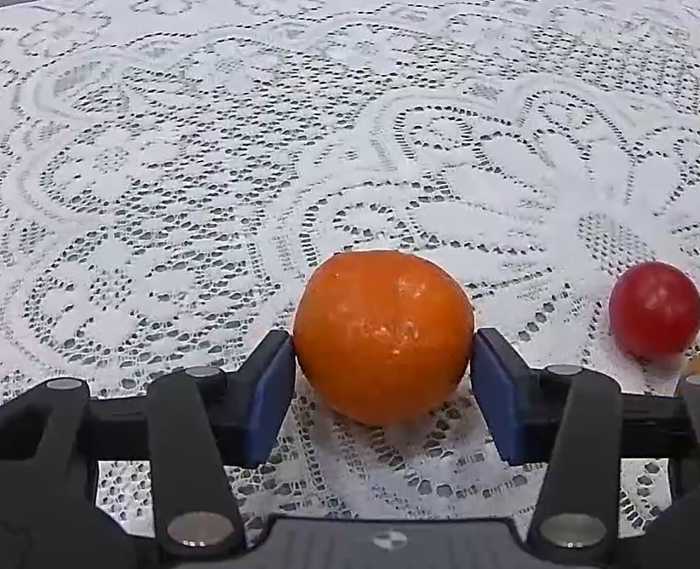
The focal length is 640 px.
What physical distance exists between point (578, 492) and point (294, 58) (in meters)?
0.292

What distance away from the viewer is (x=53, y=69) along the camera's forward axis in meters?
0.308

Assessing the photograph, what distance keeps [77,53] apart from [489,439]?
30.0cm

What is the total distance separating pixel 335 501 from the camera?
15.8cm

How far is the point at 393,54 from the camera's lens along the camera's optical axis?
1.048 ft

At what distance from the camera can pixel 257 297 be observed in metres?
0.204

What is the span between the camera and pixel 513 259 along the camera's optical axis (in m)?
0.217

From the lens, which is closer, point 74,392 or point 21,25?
point 74,392

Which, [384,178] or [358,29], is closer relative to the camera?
[384,178]

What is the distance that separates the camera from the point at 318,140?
0.868ft

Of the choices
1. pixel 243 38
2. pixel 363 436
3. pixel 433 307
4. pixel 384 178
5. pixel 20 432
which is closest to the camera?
pixel 20 432

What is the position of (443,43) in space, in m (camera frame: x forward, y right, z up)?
(0.330, 0.051, 0.132)

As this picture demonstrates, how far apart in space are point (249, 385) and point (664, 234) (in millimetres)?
182

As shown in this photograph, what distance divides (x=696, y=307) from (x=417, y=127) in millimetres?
147

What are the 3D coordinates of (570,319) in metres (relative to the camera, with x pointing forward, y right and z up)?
(0.199, 0.071, -0.013)

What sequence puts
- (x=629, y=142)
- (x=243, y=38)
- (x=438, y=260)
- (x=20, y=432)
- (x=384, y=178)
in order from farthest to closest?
(x=243, y=38) > (x=629, y=142) > (x=384, y=178) > (x=438, y=260) > (x=20, y=432)

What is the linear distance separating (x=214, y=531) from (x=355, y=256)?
0.097m

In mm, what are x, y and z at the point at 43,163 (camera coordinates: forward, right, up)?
(250, -134, 49)

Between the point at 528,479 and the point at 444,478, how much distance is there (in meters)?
0.023

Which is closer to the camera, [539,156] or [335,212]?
[335,212]

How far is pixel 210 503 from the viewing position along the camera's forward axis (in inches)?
2.82

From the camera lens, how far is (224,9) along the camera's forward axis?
14.20 inches

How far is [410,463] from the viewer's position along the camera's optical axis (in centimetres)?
16.5
